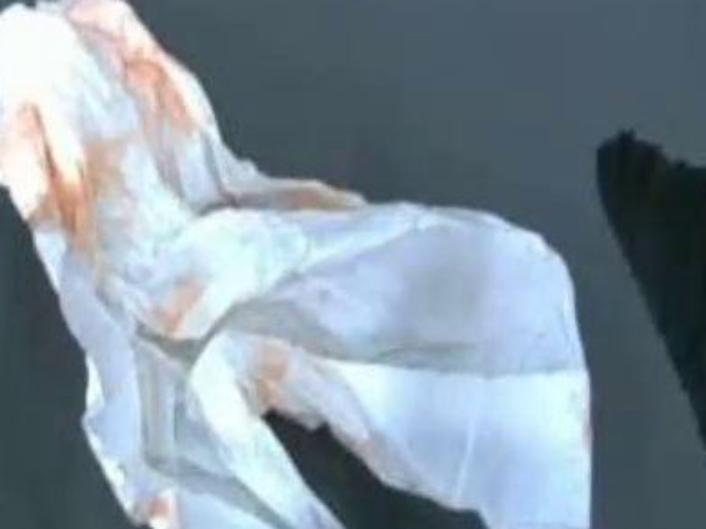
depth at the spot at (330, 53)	19.5 centimeters
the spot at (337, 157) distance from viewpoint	18.4 centimeters
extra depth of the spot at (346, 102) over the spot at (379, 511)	3.5 centimeters
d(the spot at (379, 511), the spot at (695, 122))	10.8 centimeters
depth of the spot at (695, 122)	21.5 centimeters
